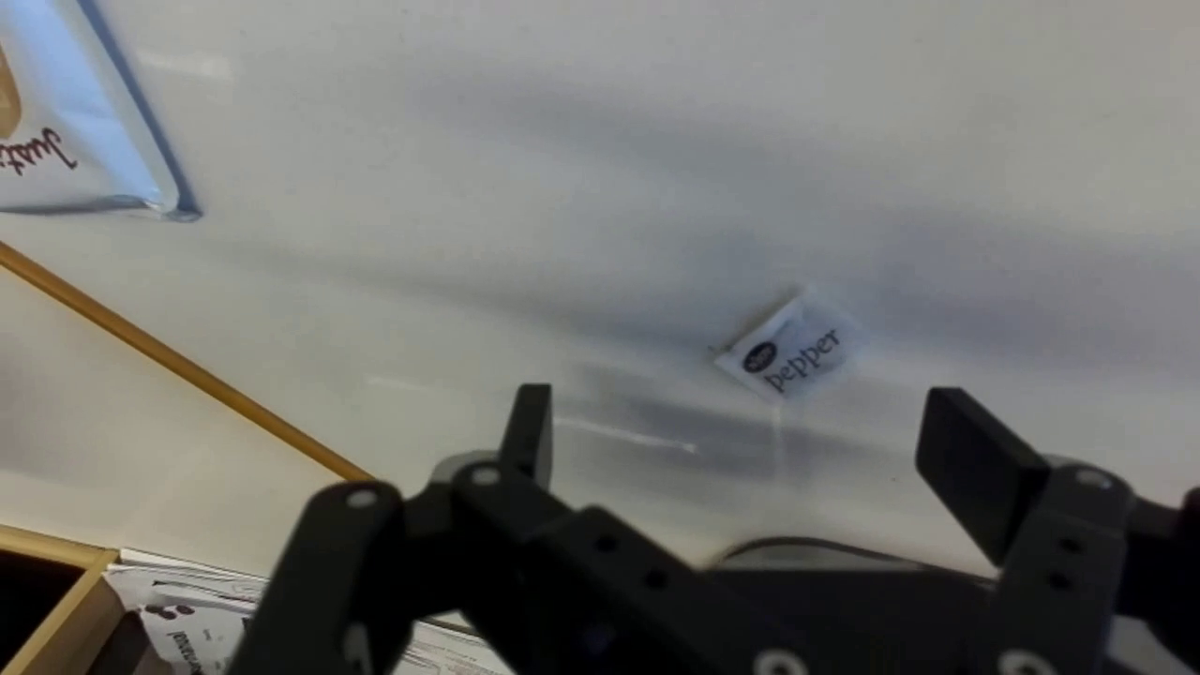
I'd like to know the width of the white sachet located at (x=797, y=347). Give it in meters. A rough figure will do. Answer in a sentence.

In reality, the white sachet located at (x=797, y=347) is 0.04 m wide.

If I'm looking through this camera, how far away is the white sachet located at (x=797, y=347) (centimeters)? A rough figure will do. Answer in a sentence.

The camera sees the white sachet located at (x=797, y=347) at a depth of 19 cm.

